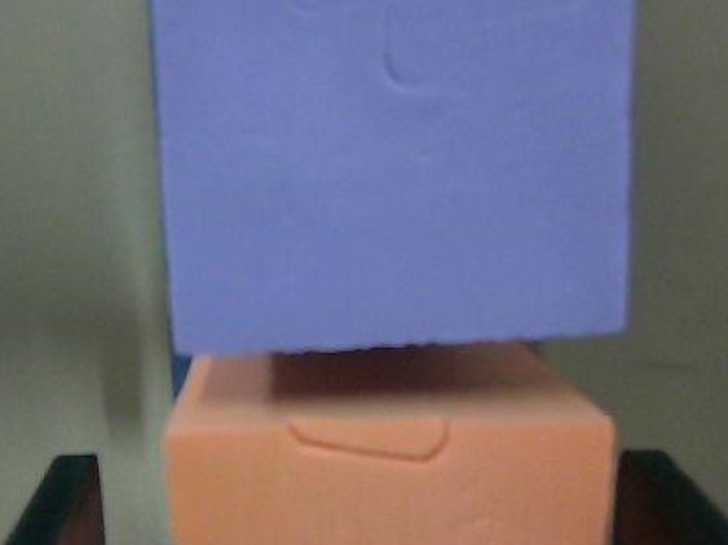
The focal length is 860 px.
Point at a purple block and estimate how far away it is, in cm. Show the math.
Position in the image: (394, 30)
Edges: (159, 109), (628, 86)
Span in pixels = sqrt((628 - 159)**2 + (109 - 86)**2) = 470 px
True span ~ 5.7 cm
Distance from the camera = focal length * true span / span in pixels = 860 * 5.7 / 470 = 10.4 cm
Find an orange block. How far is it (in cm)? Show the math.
Position in the image: (388, 512)
Edges: (172, 524), (606, 524)
Span in pixels = 606 - 172 = 434 px
True span ~ 5.7 cm
Distance from the camera = focal length * true span / span in pixels = 860 * 5.7 / 434 = 11.3 cm
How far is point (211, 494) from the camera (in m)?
0.113
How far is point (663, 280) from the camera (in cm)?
17.1
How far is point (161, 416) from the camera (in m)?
0.175
